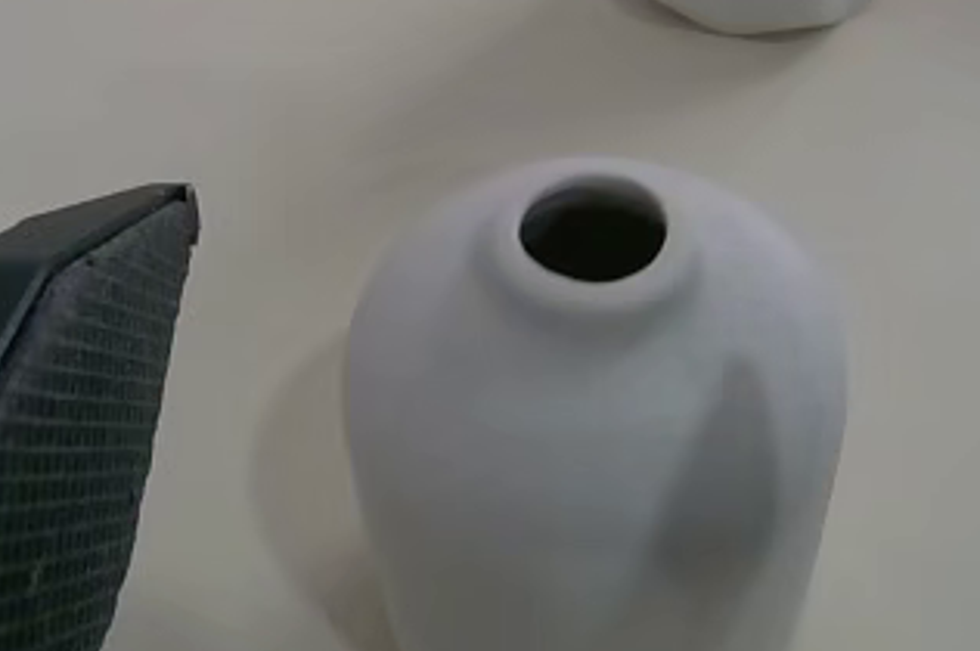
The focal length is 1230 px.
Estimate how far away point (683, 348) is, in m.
0.140
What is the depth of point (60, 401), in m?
0.073
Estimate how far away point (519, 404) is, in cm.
13.9
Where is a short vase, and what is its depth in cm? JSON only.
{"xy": [593, 463], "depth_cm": 13.4}
